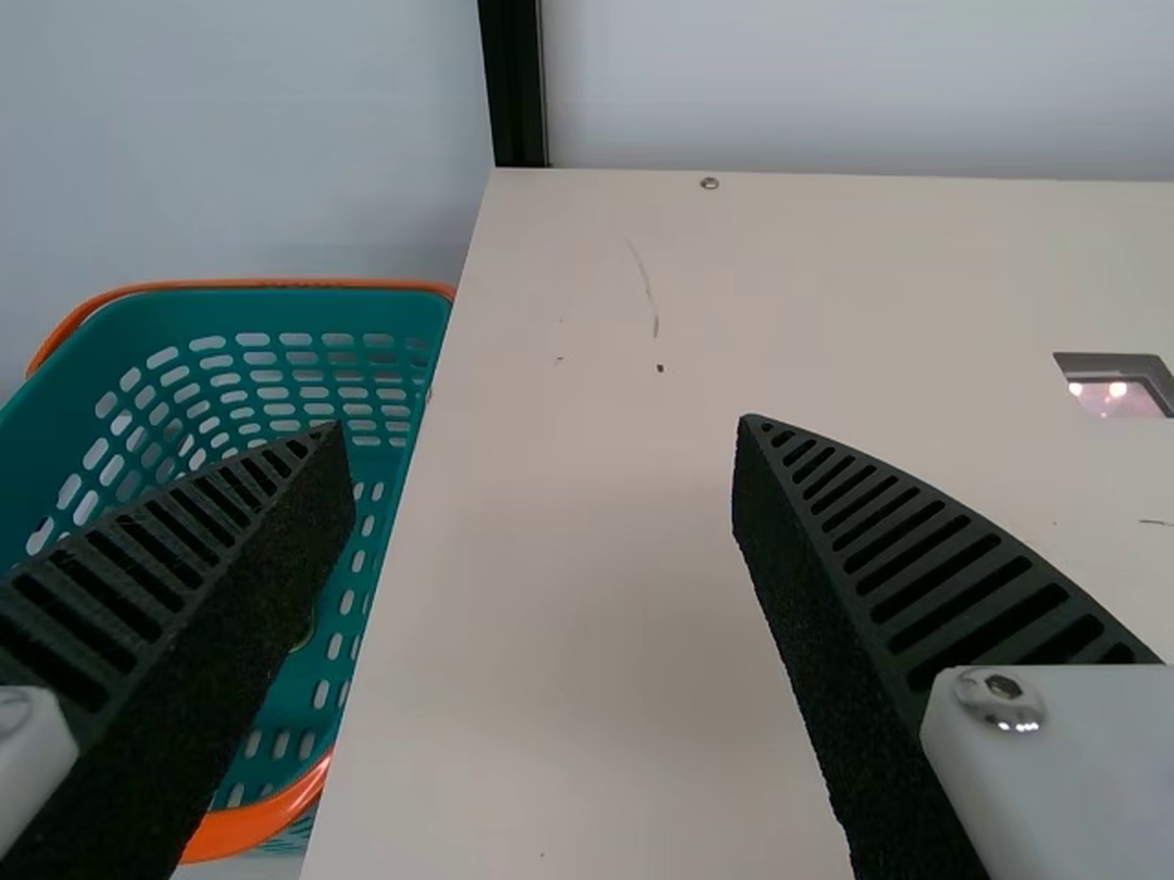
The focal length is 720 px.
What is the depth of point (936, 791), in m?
0.066
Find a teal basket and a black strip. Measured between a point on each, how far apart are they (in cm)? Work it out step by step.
Teal basket: at (186, 376), depth ~ 56.7 cm
Black strip: at (510, 35), depth ~ 47.1 cm
Gap across the image ~ 34.7 cm
Depth gap = 56.7 - 47.1 = 9.6 cm
Distance = sqrt(gap across the image**2 + depth gap**2) = sqrt(34.7**2 + 9.6**2) = 36.0 cm
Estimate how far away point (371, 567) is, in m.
0.564
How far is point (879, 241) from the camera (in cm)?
48.8
